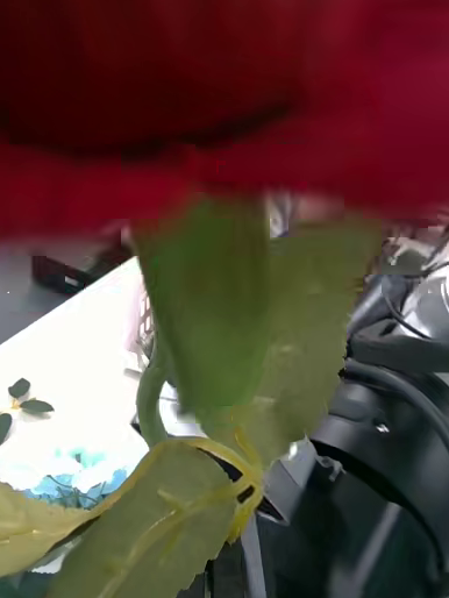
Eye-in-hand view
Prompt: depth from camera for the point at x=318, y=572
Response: 13.7 centimeters

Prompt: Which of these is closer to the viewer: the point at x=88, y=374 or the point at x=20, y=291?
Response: the point at x=88, y=374

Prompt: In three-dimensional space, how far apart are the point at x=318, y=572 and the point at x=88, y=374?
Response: 56.6 centimeters

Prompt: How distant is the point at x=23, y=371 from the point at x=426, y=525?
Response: 59.3 centimeters

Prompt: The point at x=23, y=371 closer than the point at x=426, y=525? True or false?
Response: false

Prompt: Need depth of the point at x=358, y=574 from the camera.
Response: 13.8 centimeters

